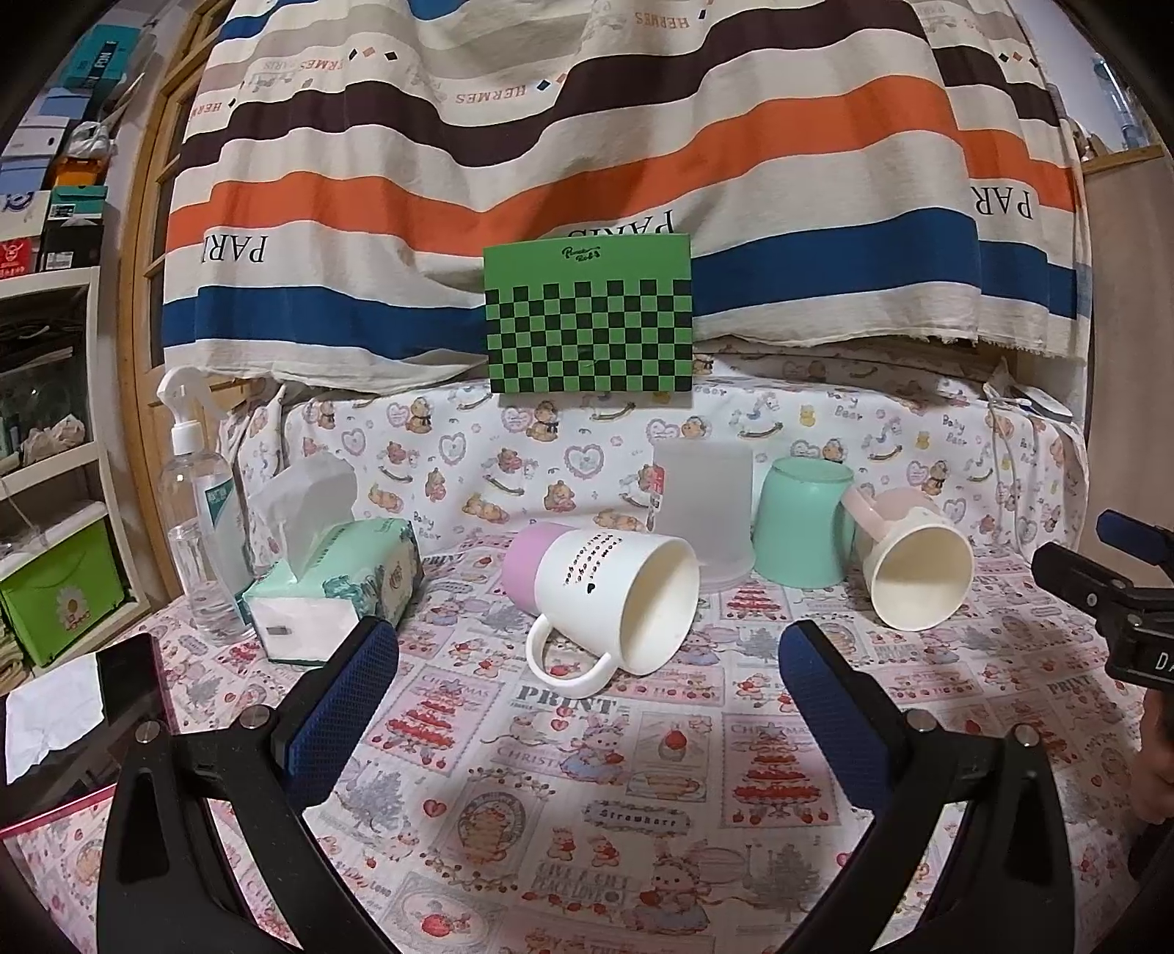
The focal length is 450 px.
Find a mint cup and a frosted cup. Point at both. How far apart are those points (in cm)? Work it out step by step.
Mint cup: at (805, 519), depth ≈ 31.6 cm
Frosted cup: at (705, 505), depth ≈ 34.0 cm
Gap in the image plane ≈ 7.6 cm
Depth gap = 34.0 − 31.6 = 2.4 cm
Total distance = √(gap in the image plane² + depth gap²) = √(7.6² + 2.4²) = 8.0 cm
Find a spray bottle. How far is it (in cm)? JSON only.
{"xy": [200, 505], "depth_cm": 24.1}
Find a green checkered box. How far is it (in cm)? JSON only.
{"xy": [588, 321], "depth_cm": 35.0}
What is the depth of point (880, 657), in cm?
23.1
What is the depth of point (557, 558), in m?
0.260
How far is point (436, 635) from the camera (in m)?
0.282
